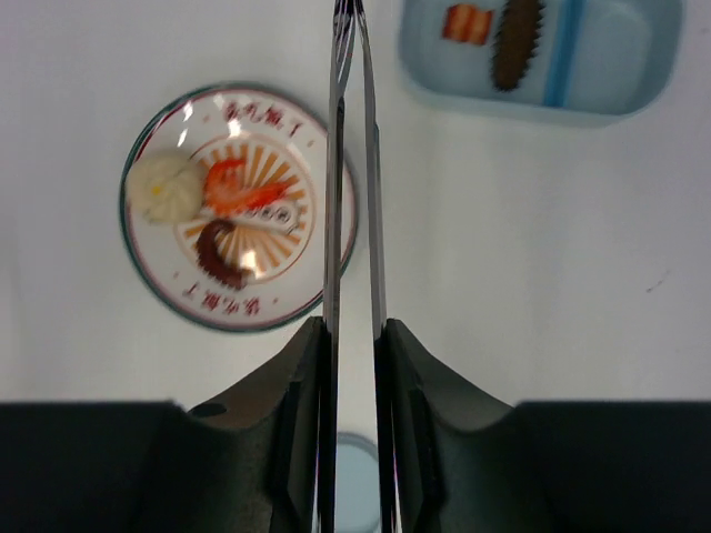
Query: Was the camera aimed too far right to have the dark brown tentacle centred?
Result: yes
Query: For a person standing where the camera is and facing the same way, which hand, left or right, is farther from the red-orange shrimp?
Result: right
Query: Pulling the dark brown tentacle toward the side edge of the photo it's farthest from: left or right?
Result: right
